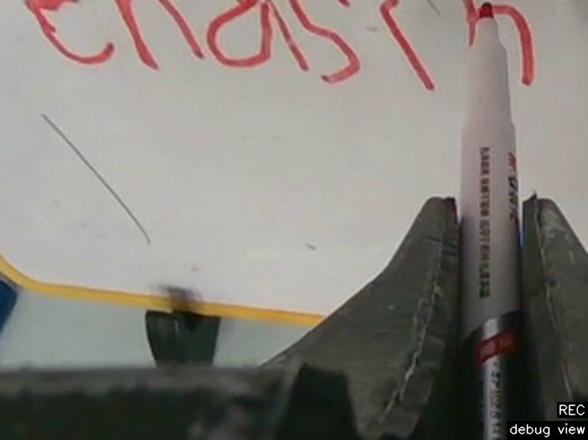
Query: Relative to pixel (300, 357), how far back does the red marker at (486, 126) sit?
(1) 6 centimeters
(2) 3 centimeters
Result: 1
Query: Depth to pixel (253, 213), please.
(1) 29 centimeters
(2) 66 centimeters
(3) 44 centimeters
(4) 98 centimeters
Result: 1
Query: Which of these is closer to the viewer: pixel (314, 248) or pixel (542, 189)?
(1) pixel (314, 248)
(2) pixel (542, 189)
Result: 2
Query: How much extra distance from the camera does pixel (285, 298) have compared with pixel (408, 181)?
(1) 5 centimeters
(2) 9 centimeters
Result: 1
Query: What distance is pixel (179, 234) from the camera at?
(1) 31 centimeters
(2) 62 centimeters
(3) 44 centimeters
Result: 1
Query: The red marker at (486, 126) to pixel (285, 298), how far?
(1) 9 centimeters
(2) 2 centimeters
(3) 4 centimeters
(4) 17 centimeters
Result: 4
